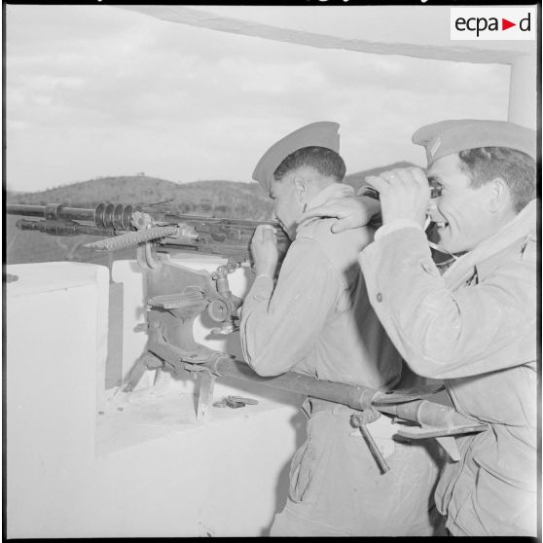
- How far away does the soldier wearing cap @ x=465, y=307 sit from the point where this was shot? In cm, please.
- 193.2 centimeters.
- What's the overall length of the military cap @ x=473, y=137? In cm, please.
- 26.4 centimeters.
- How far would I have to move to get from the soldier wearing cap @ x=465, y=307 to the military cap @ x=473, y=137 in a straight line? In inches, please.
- 16.0 inches.
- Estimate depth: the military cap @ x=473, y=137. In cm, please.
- 211.1 centimeters.
